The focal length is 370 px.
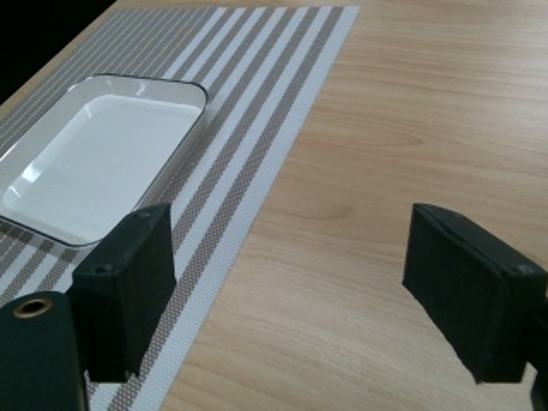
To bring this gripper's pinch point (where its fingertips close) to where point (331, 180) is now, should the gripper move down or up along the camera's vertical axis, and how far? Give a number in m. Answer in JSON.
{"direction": "up", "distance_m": 0.022}

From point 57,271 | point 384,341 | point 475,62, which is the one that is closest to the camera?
point 384,341

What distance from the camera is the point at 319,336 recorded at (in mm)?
178

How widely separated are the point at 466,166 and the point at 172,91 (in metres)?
0.224

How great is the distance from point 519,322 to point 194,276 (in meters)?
0.167

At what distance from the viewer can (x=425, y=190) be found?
0.212 meters

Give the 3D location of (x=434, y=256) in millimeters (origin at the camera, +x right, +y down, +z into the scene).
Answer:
(39, 12, 91)

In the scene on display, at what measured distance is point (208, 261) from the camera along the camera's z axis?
0.702 ft

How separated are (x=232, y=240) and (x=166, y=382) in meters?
0.082

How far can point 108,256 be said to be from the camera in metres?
0.071

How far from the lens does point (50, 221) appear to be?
25.9 centimetres

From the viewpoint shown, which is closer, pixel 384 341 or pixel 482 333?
pixel 482 333

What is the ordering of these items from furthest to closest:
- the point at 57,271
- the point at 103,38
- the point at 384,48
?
the point at 103,38
the point at 384,48
the point at 57,271

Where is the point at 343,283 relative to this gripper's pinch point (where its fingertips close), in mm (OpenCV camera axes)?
(31, 33, 78)

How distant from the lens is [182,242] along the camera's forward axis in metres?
0.225

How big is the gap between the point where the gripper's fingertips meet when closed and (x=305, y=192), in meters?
0.117

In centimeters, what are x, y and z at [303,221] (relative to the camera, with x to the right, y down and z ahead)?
(1.7, 0.9, 21.6)

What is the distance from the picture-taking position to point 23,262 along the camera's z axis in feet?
0.793

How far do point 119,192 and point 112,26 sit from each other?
0.860 ft

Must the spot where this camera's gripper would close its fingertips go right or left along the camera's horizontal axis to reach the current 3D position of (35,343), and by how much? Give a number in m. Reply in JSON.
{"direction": "left", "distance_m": 0.040}

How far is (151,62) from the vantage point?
1.159 feet

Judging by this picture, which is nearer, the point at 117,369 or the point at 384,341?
the point at 117,369

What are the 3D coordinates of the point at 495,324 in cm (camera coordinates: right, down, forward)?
(4.2, 2.3, 7.2)

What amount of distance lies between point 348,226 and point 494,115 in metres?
0.118

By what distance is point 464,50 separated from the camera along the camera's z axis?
0.892ft

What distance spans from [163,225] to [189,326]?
0.117 m

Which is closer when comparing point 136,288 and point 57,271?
point 136,288
